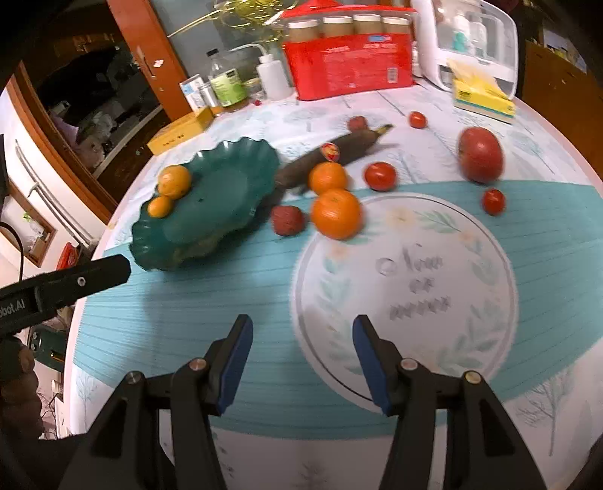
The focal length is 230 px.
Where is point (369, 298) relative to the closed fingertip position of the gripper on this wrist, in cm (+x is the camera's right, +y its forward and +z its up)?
(5.1, 4.4, 0.6)

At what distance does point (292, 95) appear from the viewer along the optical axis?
0.473 metres

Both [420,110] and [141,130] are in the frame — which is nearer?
[420,110]

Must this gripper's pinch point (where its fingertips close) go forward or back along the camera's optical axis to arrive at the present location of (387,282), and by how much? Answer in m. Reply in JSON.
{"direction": "forward", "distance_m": 0.046}

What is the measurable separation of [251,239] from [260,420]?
0.171m

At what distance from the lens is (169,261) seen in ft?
0.731

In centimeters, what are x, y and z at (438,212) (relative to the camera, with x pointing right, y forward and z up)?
(13.5, 19.7, 4.7)

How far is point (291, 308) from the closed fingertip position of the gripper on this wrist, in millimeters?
56

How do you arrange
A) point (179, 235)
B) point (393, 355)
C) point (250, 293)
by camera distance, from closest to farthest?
point (393, 355) < point (250, 293) < point (179, 235)

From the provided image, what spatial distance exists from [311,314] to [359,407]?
0.266 ft

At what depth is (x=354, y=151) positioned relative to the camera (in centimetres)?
24.6

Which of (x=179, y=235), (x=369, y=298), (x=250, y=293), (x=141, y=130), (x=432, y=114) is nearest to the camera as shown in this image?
(x=369, y=298)

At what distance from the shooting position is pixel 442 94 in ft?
1.149

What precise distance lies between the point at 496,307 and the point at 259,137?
1.366ft

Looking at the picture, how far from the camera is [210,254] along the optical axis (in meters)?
0.238

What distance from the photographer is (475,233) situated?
175mm

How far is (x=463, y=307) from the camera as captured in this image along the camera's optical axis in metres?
0.147

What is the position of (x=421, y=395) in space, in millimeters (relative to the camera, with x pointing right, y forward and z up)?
(36, 54, -41)

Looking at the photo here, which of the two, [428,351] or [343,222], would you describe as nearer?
[428,351]

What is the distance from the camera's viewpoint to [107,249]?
0.329 meters

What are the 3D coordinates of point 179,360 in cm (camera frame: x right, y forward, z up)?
(-11.6, 18.0, -9.6)

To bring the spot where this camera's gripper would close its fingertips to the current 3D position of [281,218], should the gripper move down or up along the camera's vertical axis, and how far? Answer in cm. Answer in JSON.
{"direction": "up", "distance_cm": 7.3}

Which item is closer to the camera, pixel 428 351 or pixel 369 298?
pixel 428 351

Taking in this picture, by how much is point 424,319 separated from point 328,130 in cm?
30.6

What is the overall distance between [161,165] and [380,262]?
0.533 meters

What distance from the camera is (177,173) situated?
0.288 m

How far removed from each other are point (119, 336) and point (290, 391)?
23.2cm
